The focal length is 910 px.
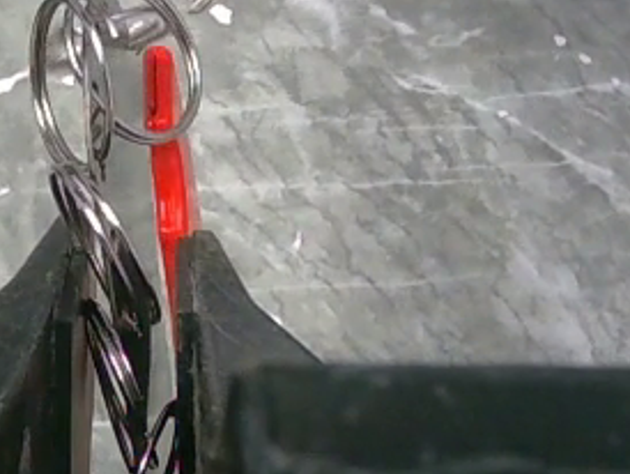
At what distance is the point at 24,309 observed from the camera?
10.1 centimetres

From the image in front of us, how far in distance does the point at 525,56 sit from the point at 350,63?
0.06 meters

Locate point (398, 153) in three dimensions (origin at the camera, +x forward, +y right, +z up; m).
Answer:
(0.320, 0.028, 0.030)

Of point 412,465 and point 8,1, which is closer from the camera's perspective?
point 412,465

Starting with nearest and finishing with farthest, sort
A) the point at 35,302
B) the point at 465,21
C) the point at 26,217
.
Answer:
the point at 35,302, the point at 26,217, the point at 465,21

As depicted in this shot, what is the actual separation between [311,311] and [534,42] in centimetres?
12.6

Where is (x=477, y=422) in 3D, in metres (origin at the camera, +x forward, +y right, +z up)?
(0.035, 0.006, -0.007)

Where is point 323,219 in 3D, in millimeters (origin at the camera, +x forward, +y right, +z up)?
(314, 2, 6)

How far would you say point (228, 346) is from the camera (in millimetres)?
93

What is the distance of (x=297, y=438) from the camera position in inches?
1.43

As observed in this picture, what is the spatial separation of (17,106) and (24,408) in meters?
0.25

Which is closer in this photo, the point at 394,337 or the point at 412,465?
the point at 412,465

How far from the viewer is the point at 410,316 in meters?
0.31

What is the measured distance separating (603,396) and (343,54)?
29.5 cm

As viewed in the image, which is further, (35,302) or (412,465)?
(35,302)

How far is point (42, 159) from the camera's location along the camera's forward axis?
30.5 centimetres

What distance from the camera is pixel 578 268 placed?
32.2 centimetres

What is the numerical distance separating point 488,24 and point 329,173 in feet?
0.26

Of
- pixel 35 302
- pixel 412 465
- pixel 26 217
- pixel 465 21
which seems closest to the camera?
pixel 412 465

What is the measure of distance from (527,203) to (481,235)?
0.02m

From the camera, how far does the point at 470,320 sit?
12.42 inches

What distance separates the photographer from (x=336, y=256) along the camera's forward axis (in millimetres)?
313

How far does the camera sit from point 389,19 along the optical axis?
12.87 inches
